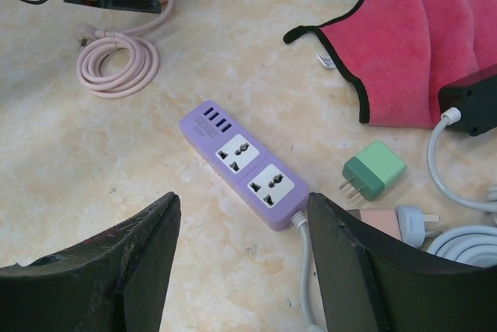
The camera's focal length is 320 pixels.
1. Would a finger opening of 20 mm be wide enough for the socket seen at x=239, y=158?
Nope.
2. From what you can see, is the plug seen at x=373, y=169 too wide to fit between fingers opened to 30 mm?
Yep.
3. Would the plug seen at x=373, y=169 have to shift to the right or to the left to be centred horizontally in the shot?
Left.
4. The socket seen at x=239, y=158 is fixed in place; which horizontal direction should the plug seen at x=373, y=169 be shifted to reach it?
Left.
